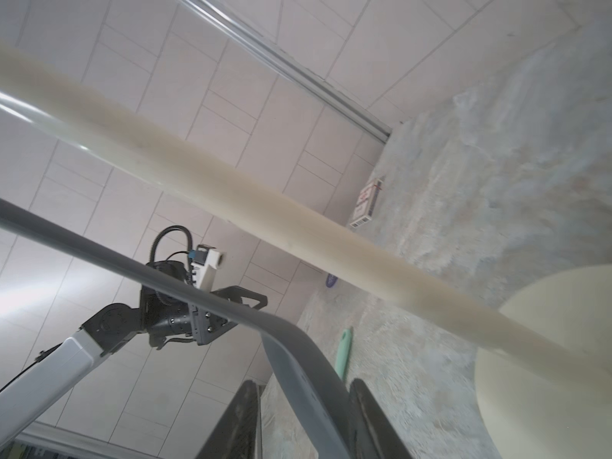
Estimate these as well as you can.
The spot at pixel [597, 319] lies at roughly 160mm from the camera.
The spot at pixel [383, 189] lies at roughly 538mm from the camera.
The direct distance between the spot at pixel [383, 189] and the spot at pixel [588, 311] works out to 393mm.
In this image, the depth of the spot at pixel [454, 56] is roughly 380mm.
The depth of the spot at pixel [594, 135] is 217mm.
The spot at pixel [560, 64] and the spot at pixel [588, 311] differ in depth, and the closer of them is the spot at pixel [588, 311].
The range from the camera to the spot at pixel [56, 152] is 595mm.
